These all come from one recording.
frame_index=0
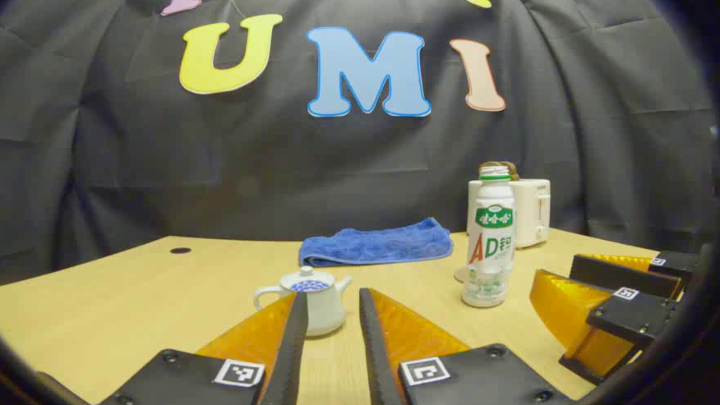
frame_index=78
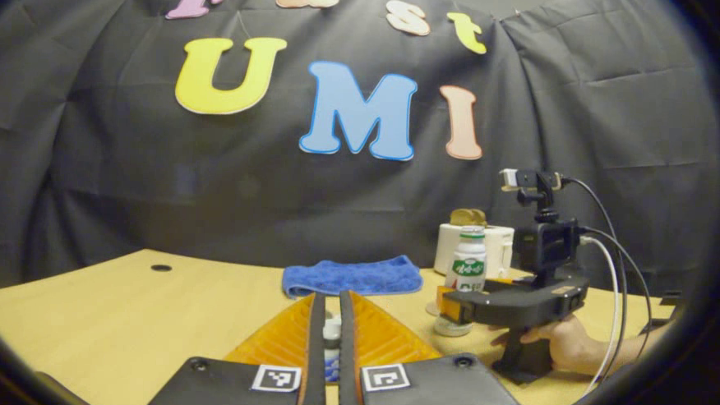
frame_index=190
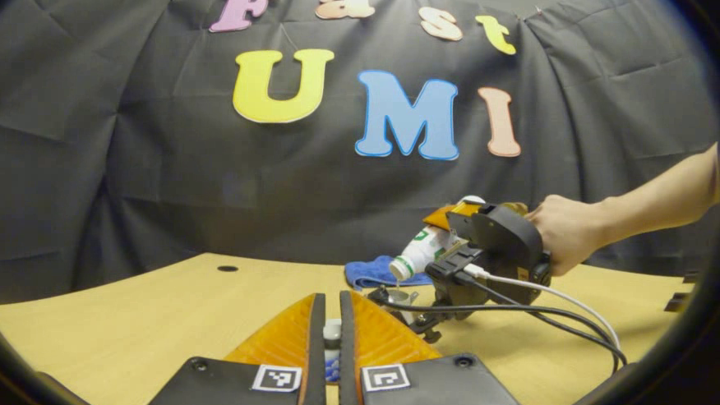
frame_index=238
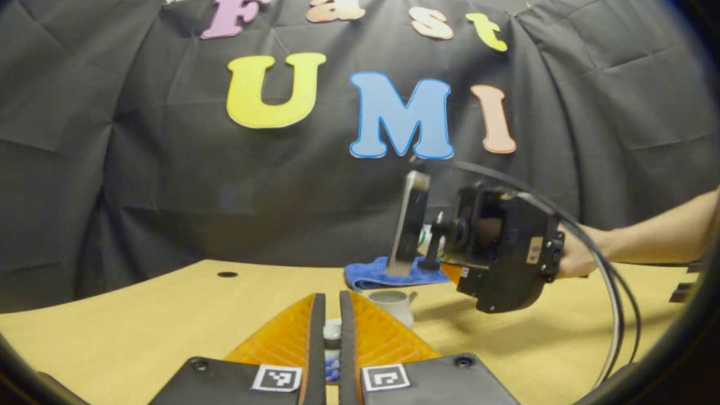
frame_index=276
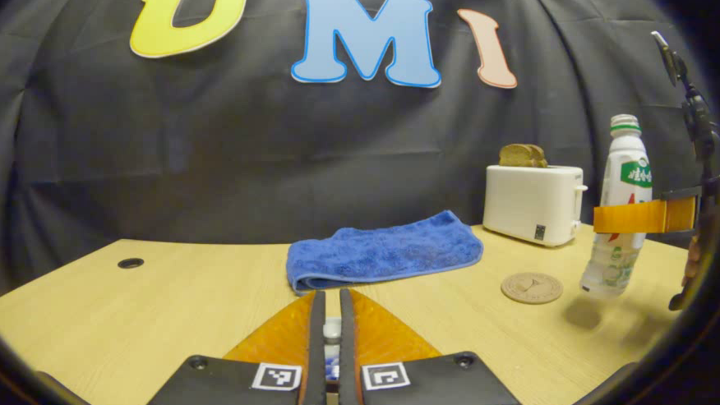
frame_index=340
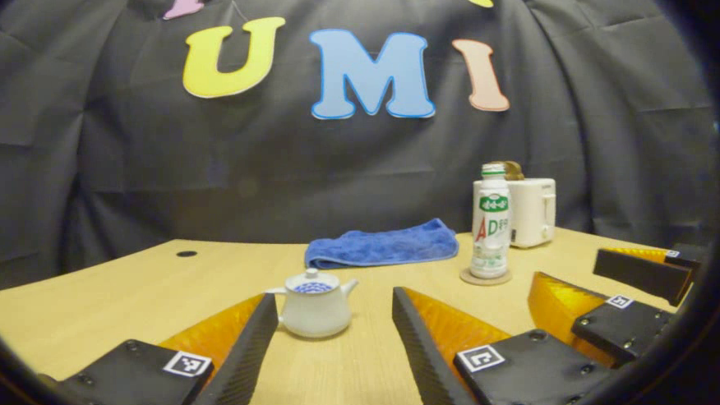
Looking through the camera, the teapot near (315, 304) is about 26.7 centimeters away.
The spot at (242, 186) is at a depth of 68.4 centimeters.
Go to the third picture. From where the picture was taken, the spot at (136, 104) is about 59.3 centimeters away.
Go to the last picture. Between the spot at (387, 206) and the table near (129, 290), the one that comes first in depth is the table near (129, 290).
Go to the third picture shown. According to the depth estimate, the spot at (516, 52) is 90.4 centimeters from the camera.
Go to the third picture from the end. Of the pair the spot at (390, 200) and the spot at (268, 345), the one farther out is the spot at (390, 200).
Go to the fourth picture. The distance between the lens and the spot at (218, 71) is 70.8 centimeters.
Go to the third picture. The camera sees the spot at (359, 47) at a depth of 79.7 centimeters.
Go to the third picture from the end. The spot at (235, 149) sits 73.0 centimeters from the camera.
